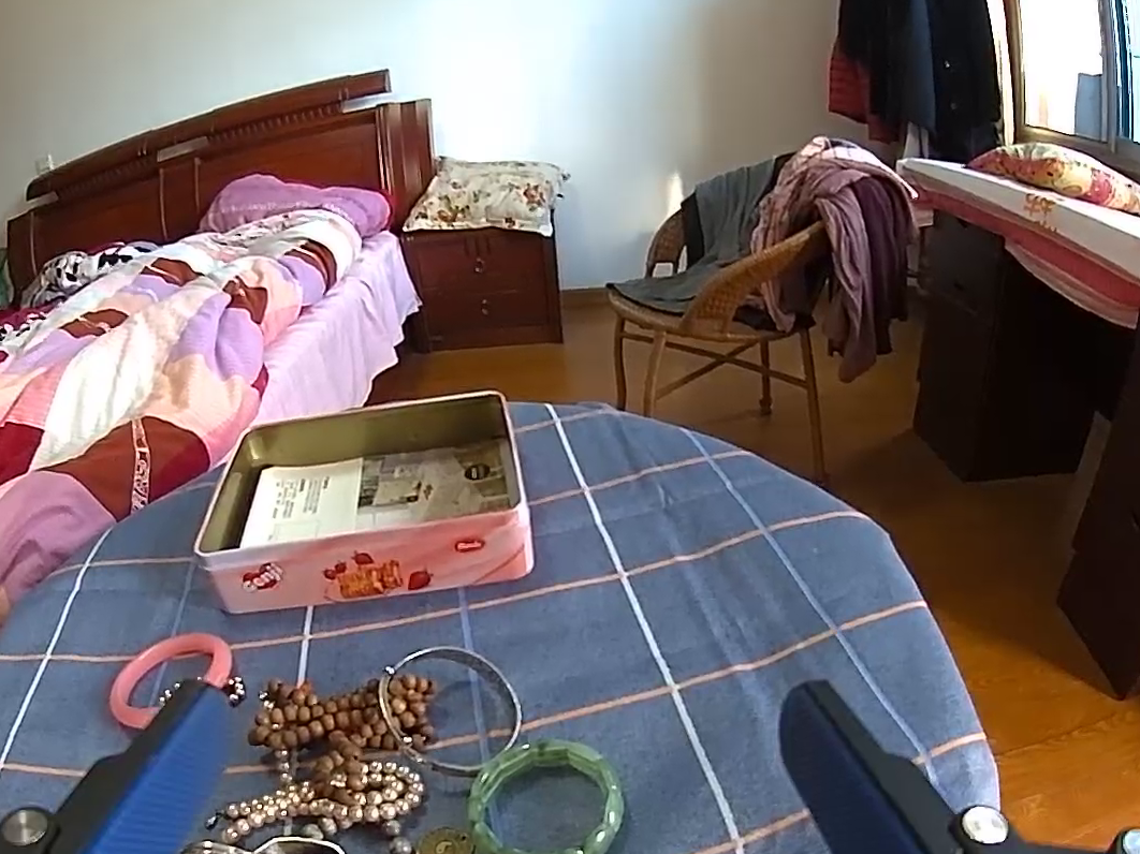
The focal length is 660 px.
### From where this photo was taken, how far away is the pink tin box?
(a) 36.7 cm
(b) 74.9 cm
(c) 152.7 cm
a

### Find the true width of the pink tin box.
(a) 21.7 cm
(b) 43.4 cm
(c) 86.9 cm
a

